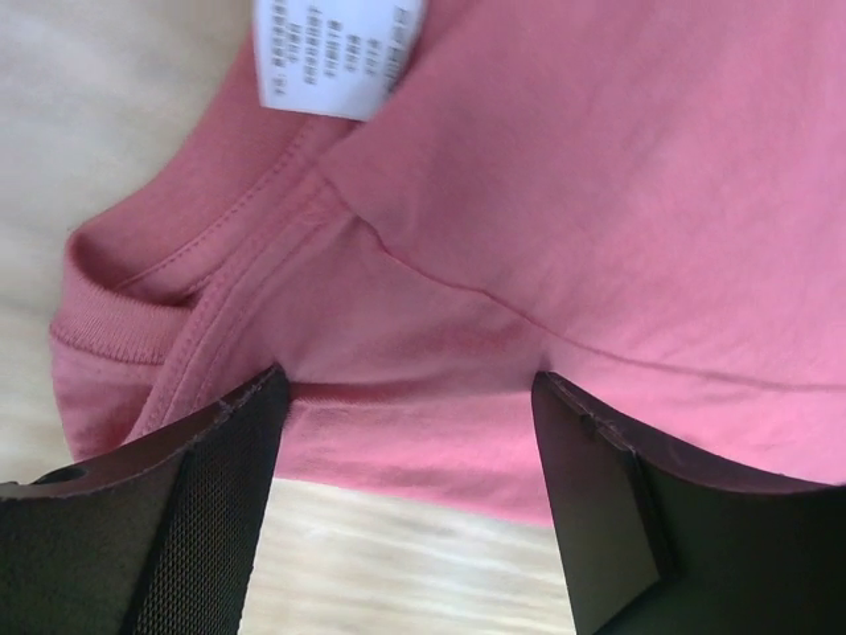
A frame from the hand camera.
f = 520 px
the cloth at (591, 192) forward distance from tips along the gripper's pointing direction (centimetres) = 3
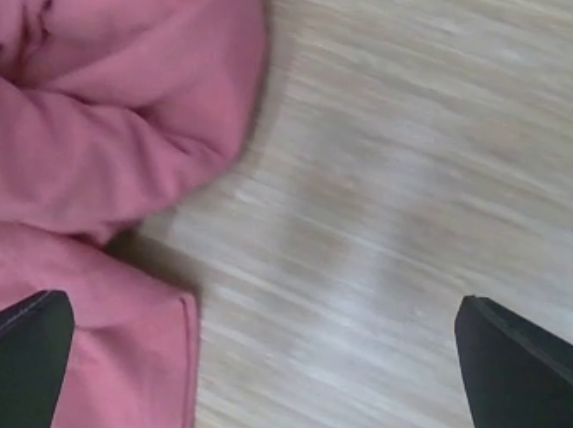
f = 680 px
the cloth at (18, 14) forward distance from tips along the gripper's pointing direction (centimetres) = 16
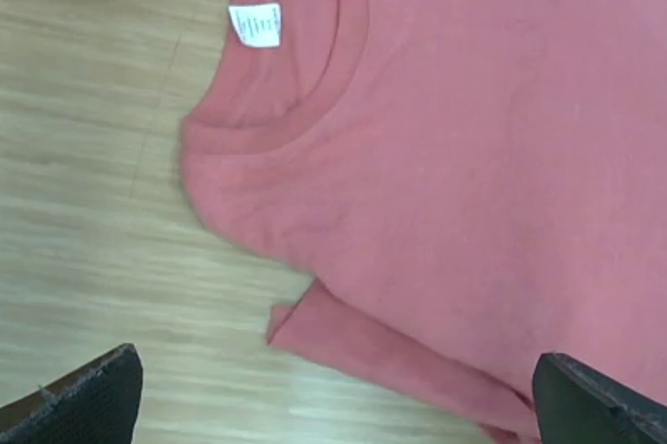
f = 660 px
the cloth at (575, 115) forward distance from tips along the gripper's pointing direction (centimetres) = 29
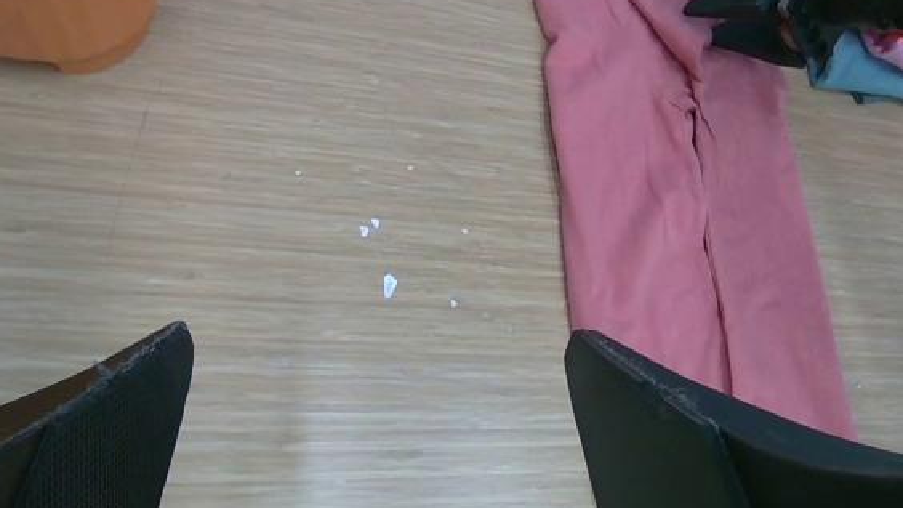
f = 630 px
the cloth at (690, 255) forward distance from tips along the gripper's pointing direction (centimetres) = 24
